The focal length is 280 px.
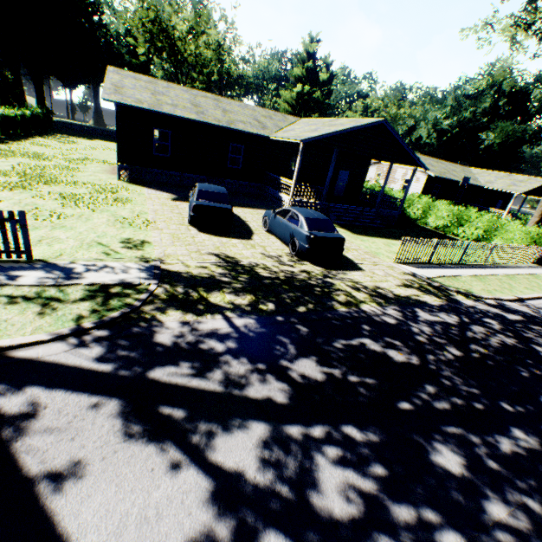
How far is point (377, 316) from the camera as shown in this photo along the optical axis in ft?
25.9

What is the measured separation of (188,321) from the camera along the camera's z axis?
604 centimetres

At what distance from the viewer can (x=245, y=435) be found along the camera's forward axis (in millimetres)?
3929

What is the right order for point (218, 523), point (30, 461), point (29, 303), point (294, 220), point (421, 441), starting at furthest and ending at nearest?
point (294, 220) > point (29, 303) > point (421, 441) > point (30, 461) > point (218, 523)

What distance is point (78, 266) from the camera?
23.4 ft

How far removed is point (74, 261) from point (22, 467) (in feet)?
17.9

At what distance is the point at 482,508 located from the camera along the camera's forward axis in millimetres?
3656

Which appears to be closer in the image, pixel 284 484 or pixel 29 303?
pixel 284 484

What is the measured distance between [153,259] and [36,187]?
955 cm

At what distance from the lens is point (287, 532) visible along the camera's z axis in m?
3.02

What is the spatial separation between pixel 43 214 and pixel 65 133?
41.9m

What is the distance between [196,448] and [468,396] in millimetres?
5345

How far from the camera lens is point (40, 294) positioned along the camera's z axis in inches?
228

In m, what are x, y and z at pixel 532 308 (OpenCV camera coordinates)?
(10.39, 1.49, 11.02)

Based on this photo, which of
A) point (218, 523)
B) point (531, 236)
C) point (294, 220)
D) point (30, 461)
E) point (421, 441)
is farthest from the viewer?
point (531, 236)

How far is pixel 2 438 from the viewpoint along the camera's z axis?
3.34 m

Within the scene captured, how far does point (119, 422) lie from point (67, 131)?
187 feet

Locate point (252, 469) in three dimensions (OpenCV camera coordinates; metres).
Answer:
(-0.24, 2.54, 3.54)

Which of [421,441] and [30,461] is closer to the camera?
[30,461]

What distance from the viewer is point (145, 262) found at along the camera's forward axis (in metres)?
8.04

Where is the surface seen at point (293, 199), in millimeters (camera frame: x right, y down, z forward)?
(1427, -4599, 17863)

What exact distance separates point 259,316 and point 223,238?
5694mm
